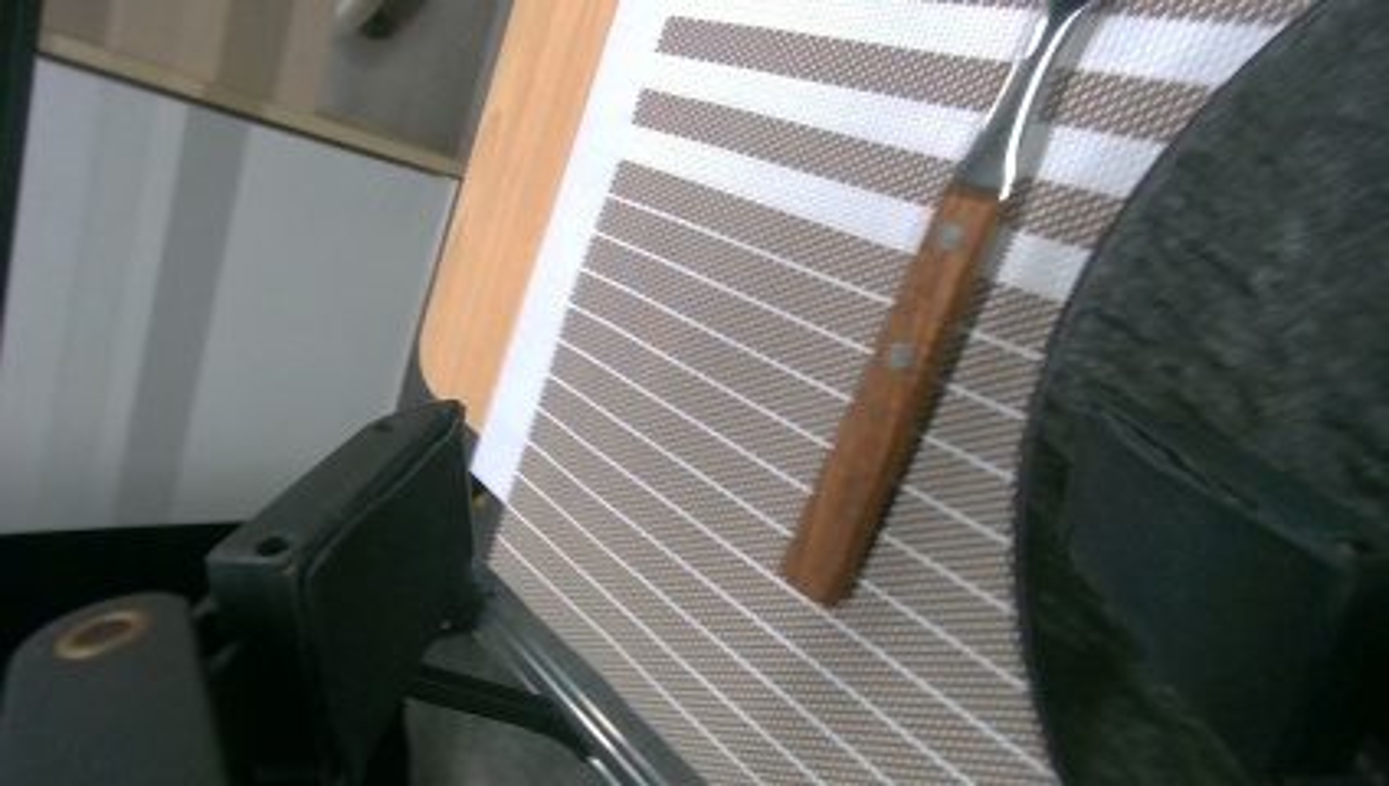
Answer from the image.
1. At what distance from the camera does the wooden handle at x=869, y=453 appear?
15.9 cm
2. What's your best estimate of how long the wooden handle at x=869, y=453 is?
9.7 cm
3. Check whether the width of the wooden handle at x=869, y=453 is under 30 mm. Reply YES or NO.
YES
